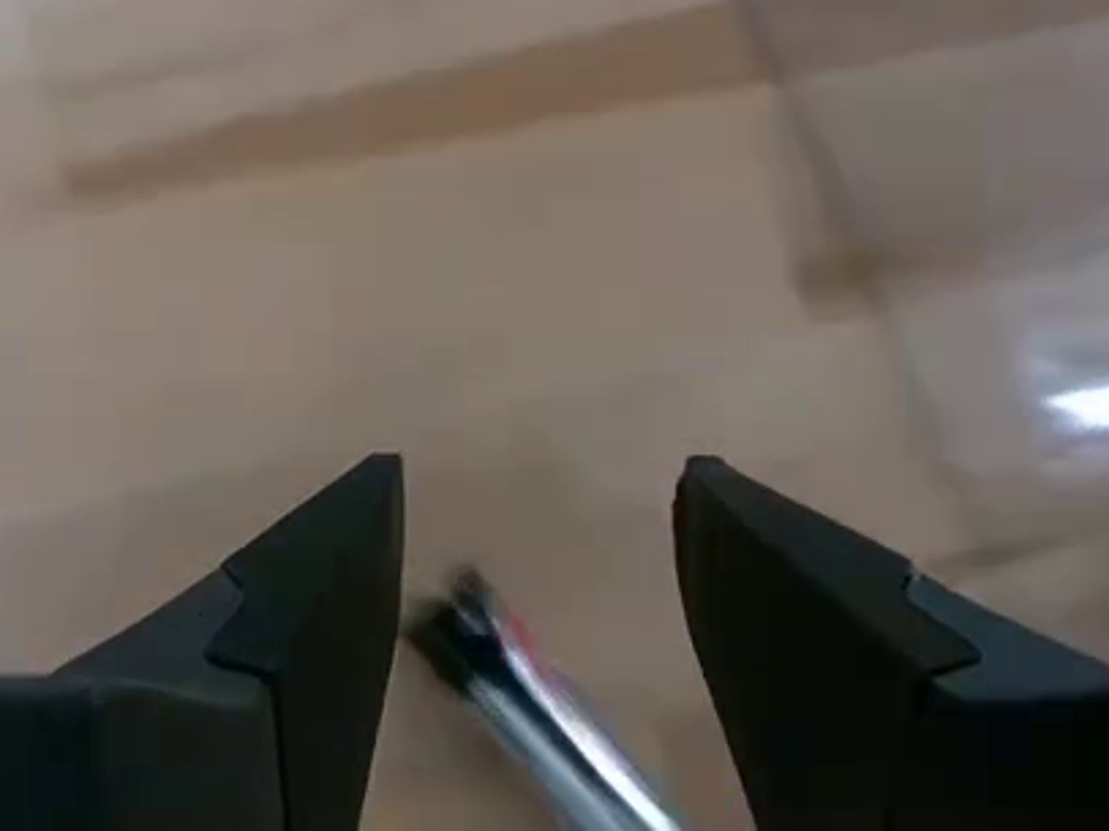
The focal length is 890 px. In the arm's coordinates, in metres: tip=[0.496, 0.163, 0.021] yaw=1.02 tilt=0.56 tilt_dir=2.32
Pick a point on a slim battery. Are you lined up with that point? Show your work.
Slim battery: pixel (519, 685)
Where the gripper would land: (504, 506)
Error right in the picture ≈ 0.002 m
Error up in the picture ≈ -0.026 m
Picture right, in the arm's axes = (cos(yaw), sin(yaw)) = (cos(1.02), sin(1.02)) = (0.523, 0.852)
Picture up, in the arm's axes = (-sin(yaw), cos(yaw)) = (-0.852, 0.523)
Move = error right × picture right + error up × picture up = 0.002 × (0.523, 0.852) + (-0.026) × (-0.852, 0.523) = (0.023, -0.012) m
Target = tip + move = (0.496, 0.163) + (0.023, -0.012) = (0.519, 0.151) m
Distance to move = √(0.023² + (-0.012)²) = 0.026 m
Lined up (within 0.02 m)? 0.026 ≥ 0.02, so no
